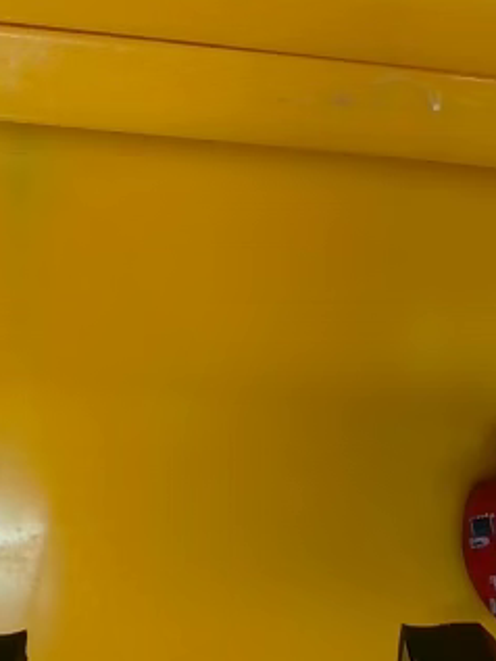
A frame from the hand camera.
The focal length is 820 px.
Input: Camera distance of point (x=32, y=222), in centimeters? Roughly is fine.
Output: 20 cm
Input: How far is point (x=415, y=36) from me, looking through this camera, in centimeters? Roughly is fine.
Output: 13 cm
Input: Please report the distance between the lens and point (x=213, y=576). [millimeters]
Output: 251 mm
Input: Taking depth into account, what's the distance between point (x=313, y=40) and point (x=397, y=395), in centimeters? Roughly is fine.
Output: 12 cm
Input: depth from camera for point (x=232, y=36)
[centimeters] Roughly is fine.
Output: 13 cm
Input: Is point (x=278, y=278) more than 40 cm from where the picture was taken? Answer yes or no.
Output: no
